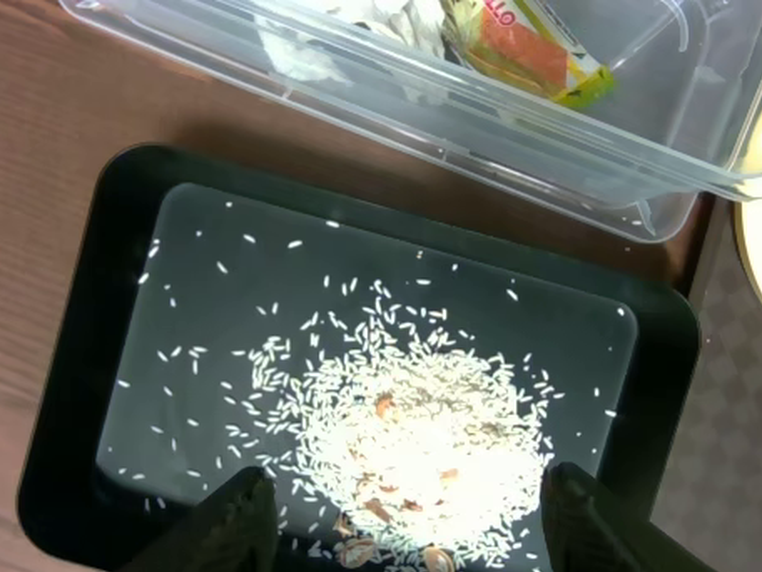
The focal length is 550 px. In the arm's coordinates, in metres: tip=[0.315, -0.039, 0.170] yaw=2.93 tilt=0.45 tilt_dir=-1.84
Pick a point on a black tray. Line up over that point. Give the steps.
Black tray: pixel (86, 520)
Spot straight below the gripper: (390, 367)
Offset right in the picture: about -0.146 m
Offset up in the picture: about -0.076 m
Picture right, in the arm's axes = (cos(yaw), sin(yaw)) = (cos(2.93), sin(2.93)) = (-0.978, 0.210)
Picture up, in the arm's axes = (-sin(yaw), cos(yaw)) = (-0.210, -0.978)
Move = offset right * picture right + offset up * picture up = -0.146 * (-0.978, 0.210) + (-0.076) * (-0.210, -0.978) = (0.159, 0.044) m
Goal = tip + move = (0.315, -0.039) + (0.159, 0.044) = (0.474, 0.005) m
Distance to move = sqrt(0.159^2 + 0.044^2) = 0.165 m
Lined up to begin with (within 0.02 m)? 0.165 >= 0.02, so no
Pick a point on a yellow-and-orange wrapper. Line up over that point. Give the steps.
Yellow-and-orange wrapper: pixel (508, 35)
Spot straight below the gripper: (390, 367)
Offset right in the picture: about 0.053 m
Offset up in the picture: about 0.157 m
Picture right, in the arm's axes = (cos(yaw), sin(yaw)) = (cos(2.93), sin(2.93)) = (-0.978, 0.210)
Picture up, in the arm's axes = (-sin(yaw), cos(yaw)) = (-0.210, -0.978)
Move = offset right * picture right + offset up * picture up = 0.053 * (-0.978, 0.210) + 0.157 * (-0.210, -0.978) = (-0.085, -0.142) m
Goal = tip + move = (0.315, -0.039) + (-0.085, -0.142) = (0.230, -0.181) m
Distance to move = sqrt((-0.085)^2 + (-0.142)^2) = 0.165 m
Lined up to begin with (within 0.02 m)? 0.165 >= 0.02, so no
